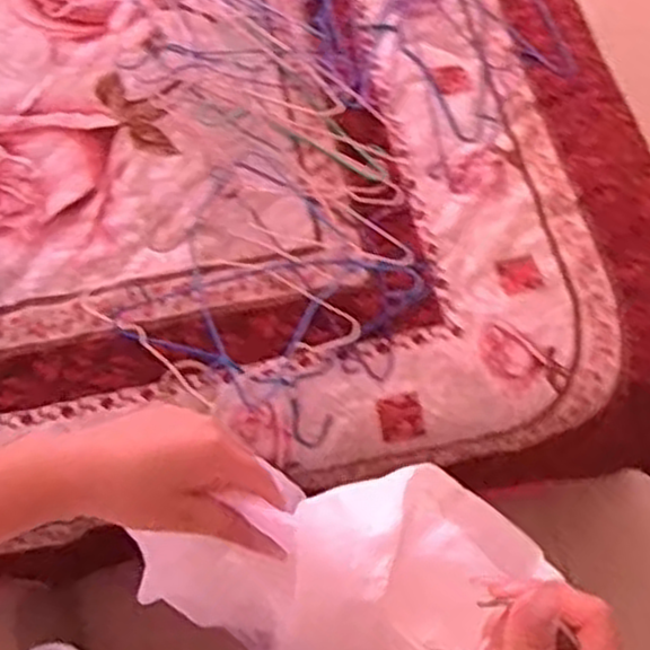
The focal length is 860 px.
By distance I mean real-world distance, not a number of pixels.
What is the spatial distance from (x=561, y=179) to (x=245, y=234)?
1.562 ft

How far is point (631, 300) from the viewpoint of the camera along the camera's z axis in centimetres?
123.6

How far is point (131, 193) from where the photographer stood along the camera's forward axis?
1227 mm

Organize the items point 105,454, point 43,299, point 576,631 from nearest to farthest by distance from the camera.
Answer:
point 576,631 → point 105,454 → point 43,299

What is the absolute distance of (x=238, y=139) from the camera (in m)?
1.270

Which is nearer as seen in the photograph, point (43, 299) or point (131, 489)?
point (131, 489)

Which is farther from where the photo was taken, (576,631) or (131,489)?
(131,489)

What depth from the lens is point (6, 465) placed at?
45.6 centimetres

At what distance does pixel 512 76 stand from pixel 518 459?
1.945ft

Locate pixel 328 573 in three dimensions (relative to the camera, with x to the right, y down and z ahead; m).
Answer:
(0.001, 0.132, 0.468)

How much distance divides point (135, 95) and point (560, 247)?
2.193 feet

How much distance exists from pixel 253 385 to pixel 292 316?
122 millimetres

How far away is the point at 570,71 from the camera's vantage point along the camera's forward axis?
4.552ft

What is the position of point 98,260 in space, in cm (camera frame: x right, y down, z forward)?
(-31.6, -9.0, 117.4)

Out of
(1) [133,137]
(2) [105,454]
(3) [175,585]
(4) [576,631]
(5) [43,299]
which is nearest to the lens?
(4) [576,631]

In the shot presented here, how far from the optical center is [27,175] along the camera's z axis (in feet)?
3.998

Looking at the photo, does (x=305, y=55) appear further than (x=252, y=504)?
Yes

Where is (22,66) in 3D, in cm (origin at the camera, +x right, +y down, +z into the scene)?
(-47.8, -40.9, 129.8)

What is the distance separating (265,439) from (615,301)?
0.523m

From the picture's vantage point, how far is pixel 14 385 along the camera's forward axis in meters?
1.125

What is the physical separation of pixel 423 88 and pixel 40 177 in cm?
60.6

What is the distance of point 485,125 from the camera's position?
4.329 ft

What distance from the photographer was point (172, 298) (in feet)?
3.750
